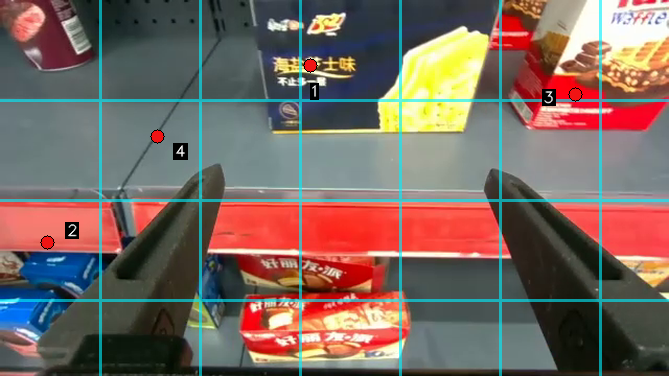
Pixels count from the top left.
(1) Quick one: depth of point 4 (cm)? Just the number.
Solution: 29.1
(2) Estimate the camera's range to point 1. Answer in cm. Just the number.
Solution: 25.0
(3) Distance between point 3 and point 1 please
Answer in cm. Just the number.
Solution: 21.0
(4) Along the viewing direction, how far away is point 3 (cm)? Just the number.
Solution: 26.9
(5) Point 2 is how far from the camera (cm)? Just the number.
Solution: 26.7
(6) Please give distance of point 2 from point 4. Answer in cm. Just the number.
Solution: 11.7
